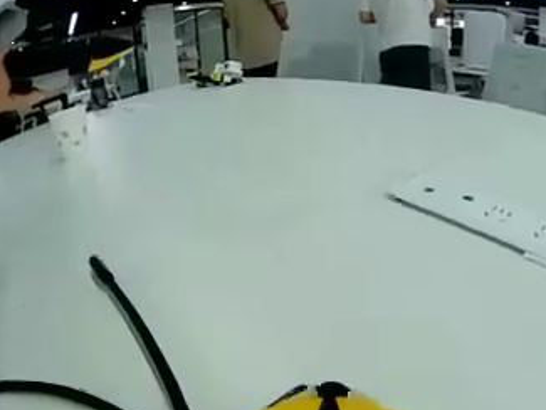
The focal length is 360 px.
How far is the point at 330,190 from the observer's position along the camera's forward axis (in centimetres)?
31.2

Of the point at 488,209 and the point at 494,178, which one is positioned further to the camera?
the point at 494,178

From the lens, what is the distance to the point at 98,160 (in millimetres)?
537

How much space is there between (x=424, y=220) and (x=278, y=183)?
14.4 cm

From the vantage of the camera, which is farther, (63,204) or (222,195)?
(63,204)

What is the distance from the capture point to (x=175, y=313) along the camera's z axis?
18.5 cm

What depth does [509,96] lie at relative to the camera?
752 millimetres

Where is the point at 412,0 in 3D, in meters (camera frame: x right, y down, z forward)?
(0.770, -1.232, 1.723)

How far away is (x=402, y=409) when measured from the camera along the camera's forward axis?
11.5cm

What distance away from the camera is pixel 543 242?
0.195 meters

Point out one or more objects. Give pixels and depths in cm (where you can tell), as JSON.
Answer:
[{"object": "black cable", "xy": [21, 387]}, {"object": "white desk", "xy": [336, 219], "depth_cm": 26.3}]

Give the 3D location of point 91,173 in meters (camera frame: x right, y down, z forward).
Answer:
(-0.265, -0.048, 0.466)

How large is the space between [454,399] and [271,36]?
2.287m

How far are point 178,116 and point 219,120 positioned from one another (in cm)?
18.1

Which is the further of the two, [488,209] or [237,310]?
[488,209]

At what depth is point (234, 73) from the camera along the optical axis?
1.314 m

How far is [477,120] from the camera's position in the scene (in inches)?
21.81

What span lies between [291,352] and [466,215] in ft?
0.567
